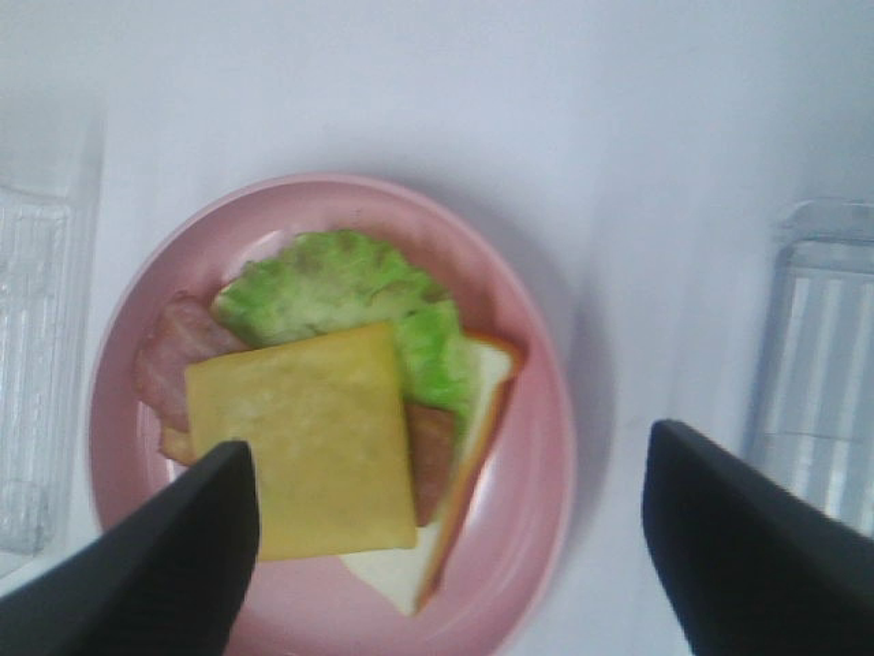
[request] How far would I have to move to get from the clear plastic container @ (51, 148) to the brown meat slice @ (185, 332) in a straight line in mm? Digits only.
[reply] 128
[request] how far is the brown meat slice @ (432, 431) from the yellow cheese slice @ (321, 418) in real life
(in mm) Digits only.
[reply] 42
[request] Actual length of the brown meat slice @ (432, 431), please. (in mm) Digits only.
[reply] 35
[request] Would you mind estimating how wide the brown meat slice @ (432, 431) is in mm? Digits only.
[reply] 15
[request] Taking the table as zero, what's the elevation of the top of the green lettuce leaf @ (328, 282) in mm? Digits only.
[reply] 33
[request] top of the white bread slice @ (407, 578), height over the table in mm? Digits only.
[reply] 27
